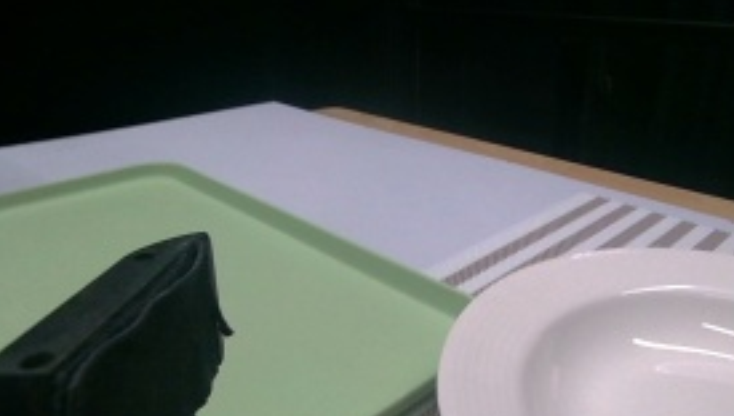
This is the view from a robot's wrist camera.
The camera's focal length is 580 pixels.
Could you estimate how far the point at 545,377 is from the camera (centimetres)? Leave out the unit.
22
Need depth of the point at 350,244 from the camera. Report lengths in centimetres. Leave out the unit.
35
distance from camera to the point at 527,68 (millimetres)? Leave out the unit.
1507
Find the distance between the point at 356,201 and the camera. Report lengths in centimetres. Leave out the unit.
46
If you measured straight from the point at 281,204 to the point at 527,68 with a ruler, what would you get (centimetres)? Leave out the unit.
121
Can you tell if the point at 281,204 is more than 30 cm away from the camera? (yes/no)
yes
